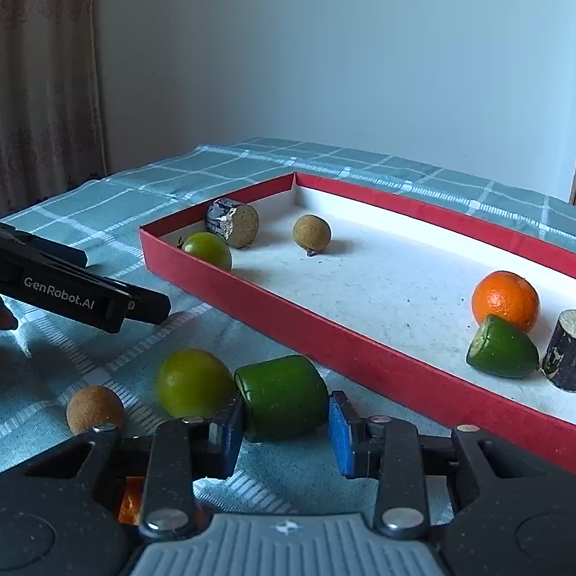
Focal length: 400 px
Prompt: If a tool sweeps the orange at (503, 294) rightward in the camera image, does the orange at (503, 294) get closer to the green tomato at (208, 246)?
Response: no

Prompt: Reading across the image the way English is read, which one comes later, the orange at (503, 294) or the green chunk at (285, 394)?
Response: the orange

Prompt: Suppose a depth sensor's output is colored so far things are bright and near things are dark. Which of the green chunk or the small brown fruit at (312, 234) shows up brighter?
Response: the small brown fruit

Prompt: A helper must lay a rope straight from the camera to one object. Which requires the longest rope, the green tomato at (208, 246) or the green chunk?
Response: the green tomato

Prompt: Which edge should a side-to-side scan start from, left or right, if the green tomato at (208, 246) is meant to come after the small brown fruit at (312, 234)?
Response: right

